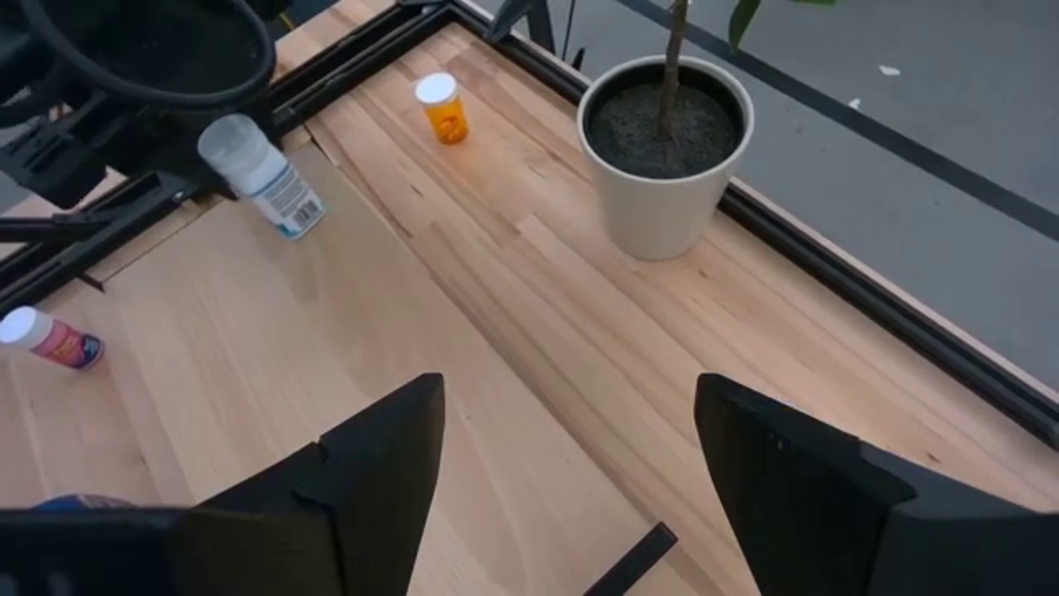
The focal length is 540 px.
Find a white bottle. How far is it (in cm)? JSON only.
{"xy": [237, 149], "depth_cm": 33.4}
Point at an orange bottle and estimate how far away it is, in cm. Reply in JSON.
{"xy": [436, 90], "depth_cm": 57.1}
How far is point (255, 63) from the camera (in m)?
0.28
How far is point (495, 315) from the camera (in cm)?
51.4
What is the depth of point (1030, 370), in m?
1.22
